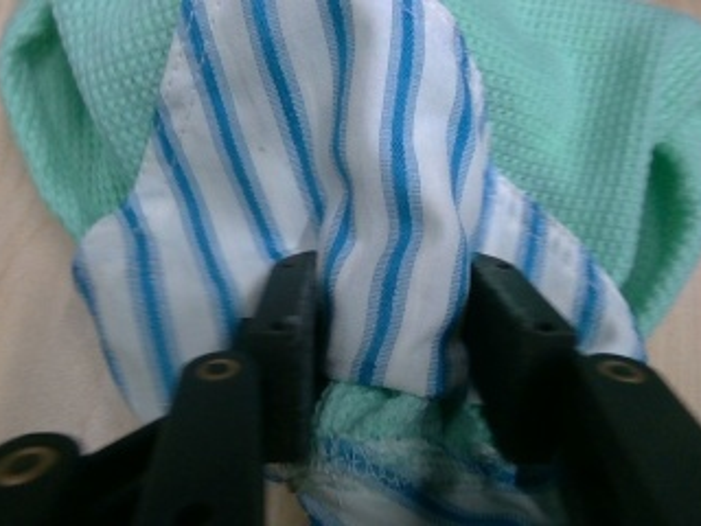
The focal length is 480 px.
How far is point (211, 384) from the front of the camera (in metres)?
0.06

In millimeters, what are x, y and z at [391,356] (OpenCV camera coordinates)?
(7, 16, 83)

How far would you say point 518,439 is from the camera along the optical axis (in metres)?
0.07

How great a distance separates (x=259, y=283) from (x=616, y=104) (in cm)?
8.5

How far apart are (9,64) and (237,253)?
0.204 ft

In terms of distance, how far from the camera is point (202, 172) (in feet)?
0.30

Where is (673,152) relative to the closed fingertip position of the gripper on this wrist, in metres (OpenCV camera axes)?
(0.068, -0.034, 0.000)

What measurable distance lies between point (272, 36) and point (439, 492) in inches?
3.45

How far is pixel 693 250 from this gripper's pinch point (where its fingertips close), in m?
0.07

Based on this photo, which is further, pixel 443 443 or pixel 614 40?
pixel 614 40

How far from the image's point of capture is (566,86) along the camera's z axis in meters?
0.10

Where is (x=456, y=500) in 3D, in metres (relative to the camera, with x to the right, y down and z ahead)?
(0.018, 0.041, 0.081)

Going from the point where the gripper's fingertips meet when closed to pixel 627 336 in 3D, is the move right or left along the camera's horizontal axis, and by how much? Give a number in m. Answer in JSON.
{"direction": "right", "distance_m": 0.042}

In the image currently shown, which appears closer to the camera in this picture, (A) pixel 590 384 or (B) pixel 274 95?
(A) pixel 590 384

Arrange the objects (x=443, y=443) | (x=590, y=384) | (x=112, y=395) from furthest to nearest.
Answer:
(x=112, y=395) → (x=443, y=443) → (x=590, y=384)

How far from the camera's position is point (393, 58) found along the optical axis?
8.3 centimetres

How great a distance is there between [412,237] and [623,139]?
0.05 metres

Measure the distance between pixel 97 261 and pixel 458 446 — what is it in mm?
73

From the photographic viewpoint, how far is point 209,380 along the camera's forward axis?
0.06 metres

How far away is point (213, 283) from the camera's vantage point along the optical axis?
0.292ft

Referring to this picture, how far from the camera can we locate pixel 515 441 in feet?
0.23

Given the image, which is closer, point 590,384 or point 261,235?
point 590,384

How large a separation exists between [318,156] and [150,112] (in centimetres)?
3.6

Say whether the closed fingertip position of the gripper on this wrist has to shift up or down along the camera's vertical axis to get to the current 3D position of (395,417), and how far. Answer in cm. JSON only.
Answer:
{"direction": "down", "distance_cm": 2.0}

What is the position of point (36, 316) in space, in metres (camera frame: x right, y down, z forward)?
(-0.073, 0.012, 0.109)

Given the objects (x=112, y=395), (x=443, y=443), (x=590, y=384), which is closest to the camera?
(x=590, y=384)

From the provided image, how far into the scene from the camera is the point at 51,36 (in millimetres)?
99
